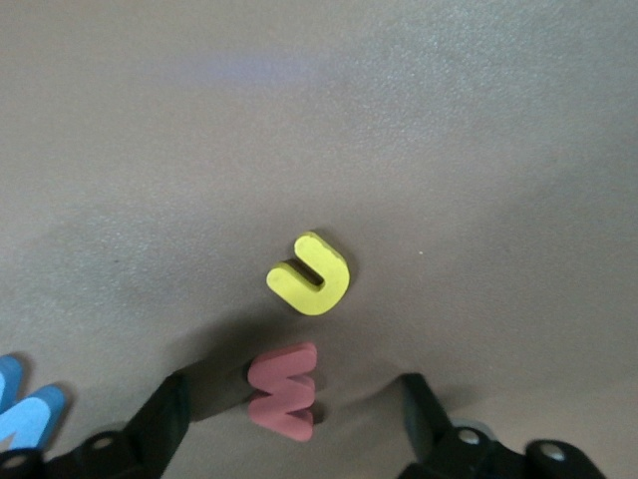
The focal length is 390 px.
Relative to the gripper, is the yellow u-shaped letter at (333, 282) on the right or the left in this photo?
right
Is the straight-line distance from the robot's fingertips to the red-pink w-shaped letter at (284, 392) at most 0.04 m?
yep
Up or down in the image: which way must the yellow u-shaped letter at (333, 282) move to reach the red-pink w-shaped letter at (284, 392)?
down
